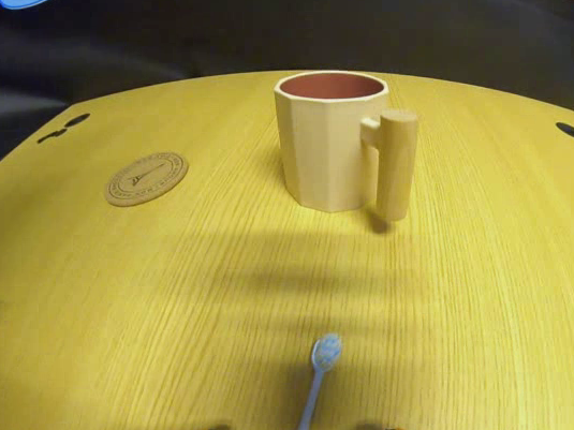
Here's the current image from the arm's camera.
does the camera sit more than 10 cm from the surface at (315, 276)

yes

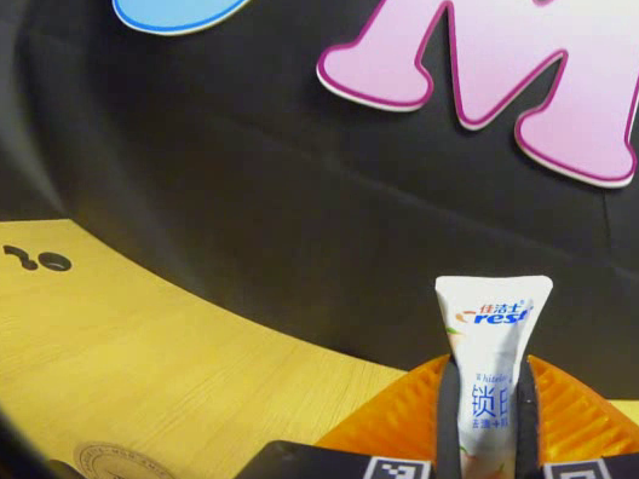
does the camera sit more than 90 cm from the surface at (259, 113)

no

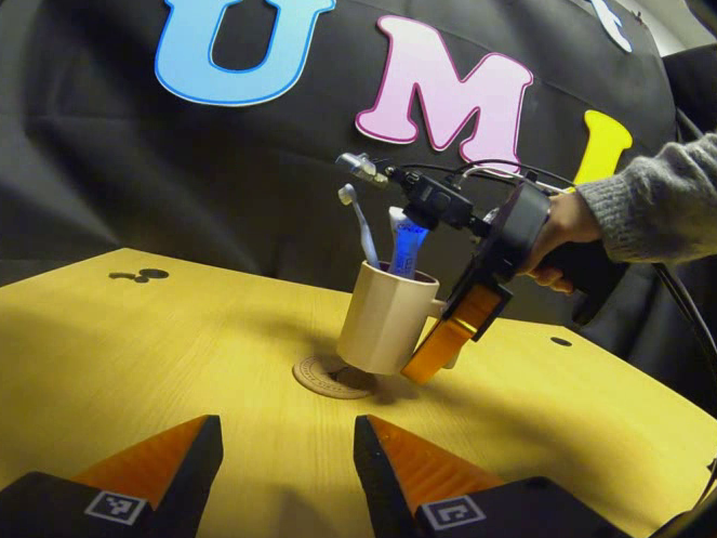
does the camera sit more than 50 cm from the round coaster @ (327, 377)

no

